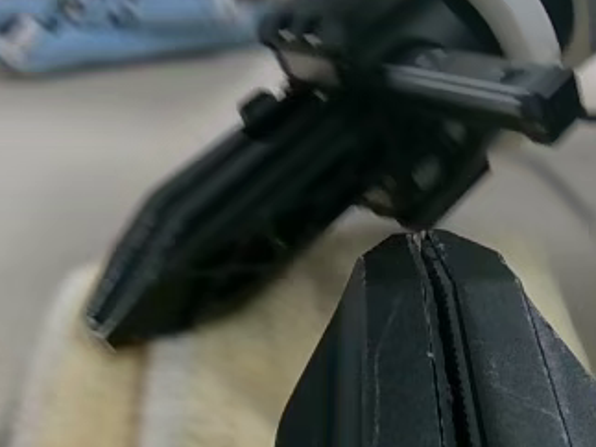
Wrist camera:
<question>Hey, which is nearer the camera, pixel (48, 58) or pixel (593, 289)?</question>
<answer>pixel (593, 289)</answer>
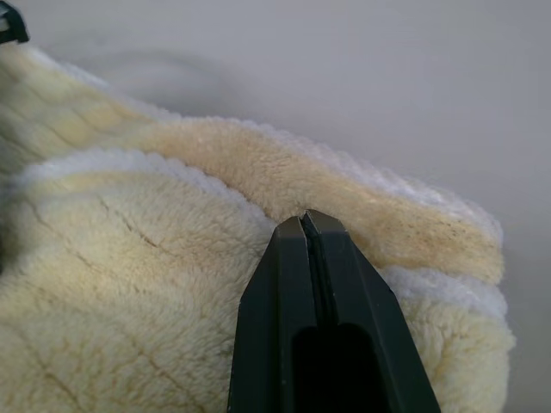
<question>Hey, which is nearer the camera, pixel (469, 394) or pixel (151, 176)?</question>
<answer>pixel (469, 394)</answer>
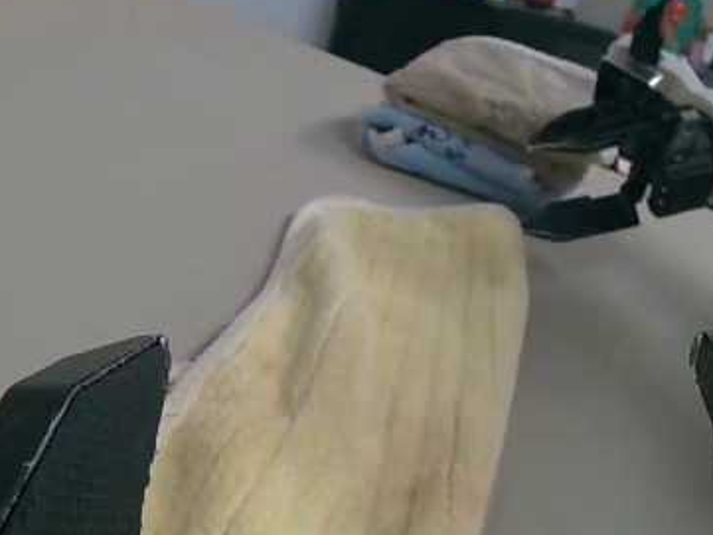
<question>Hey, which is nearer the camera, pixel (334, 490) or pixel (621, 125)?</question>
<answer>pixel (334, 490)</answer>
